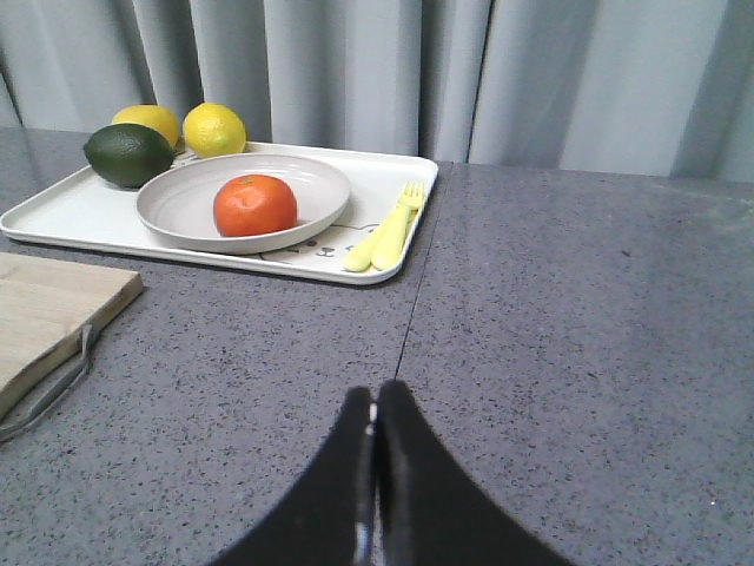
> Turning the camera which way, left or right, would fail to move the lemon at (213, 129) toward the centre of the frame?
Right.
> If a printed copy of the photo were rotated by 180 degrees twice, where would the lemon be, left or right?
Left.
